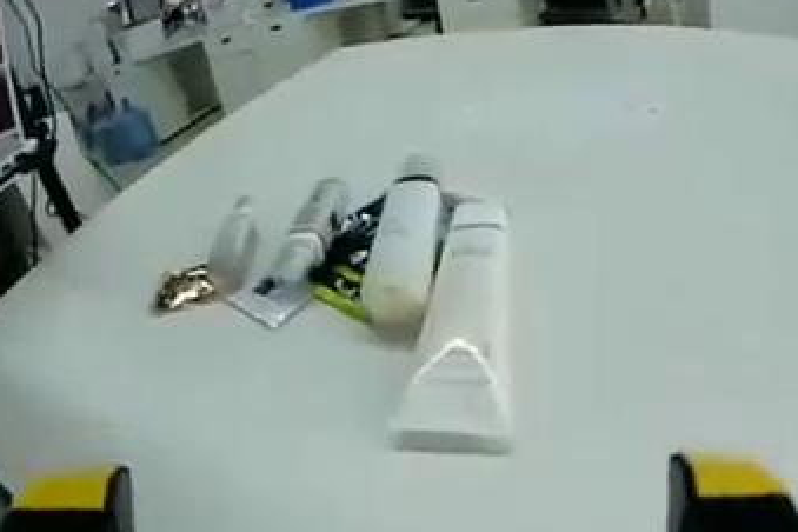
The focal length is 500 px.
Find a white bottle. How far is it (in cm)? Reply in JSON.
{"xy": [399, 269], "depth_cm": 30.1}
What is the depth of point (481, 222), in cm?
33.7
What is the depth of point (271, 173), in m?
0.575
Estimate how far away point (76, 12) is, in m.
3.513
